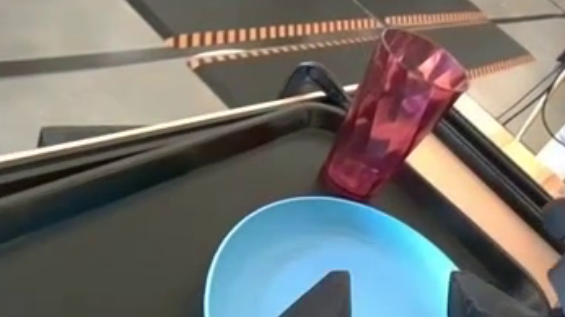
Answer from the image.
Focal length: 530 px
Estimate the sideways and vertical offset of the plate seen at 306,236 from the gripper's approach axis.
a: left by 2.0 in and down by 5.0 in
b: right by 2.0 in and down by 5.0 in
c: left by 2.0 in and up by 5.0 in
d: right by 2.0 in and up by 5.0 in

a

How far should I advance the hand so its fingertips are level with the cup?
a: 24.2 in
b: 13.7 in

b

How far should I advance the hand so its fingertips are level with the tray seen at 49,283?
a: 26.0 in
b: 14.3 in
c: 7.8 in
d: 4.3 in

c

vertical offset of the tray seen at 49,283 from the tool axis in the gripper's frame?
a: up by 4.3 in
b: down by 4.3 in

b

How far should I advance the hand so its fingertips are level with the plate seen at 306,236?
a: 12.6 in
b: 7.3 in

a

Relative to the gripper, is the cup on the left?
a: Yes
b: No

b

